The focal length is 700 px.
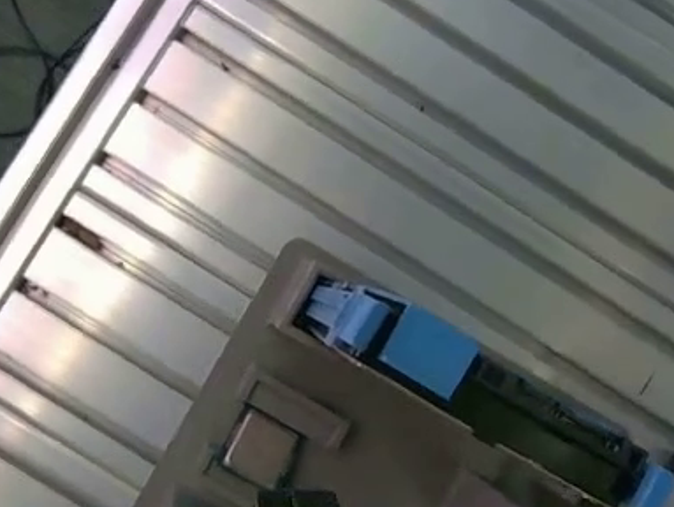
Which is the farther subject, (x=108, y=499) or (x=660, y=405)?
(x=660, y=405)

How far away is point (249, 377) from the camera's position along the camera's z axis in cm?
35.9

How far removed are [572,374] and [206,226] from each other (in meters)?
0.217

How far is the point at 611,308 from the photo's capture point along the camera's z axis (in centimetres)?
40.8

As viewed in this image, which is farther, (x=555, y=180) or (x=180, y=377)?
(x=555, y=180)

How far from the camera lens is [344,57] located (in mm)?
389

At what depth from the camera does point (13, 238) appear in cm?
35.4

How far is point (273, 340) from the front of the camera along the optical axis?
0.367m

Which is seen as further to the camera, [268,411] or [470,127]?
[470,127]

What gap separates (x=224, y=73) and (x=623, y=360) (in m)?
0.271

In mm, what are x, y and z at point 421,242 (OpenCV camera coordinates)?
(45, -6, 391)

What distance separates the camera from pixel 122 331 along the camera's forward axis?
1.194 feet

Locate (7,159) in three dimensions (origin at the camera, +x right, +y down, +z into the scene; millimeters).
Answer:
(-569, -164, 1147)

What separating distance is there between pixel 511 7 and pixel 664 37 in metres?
0.089

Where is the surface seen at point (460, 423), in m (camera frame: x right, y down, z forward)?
(0.039, 0.055, 0.231)

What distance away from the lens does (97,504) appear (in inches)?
14.23

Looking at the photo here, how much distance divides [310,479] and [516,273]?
15.8cm

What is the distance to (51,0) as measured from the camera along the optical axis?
116.8 cm

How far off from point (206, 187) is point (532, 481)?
0.236m

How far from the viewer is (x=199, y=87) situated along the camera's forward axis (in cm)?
37.4

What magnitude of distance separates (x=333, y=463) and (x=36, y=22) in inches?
42.52
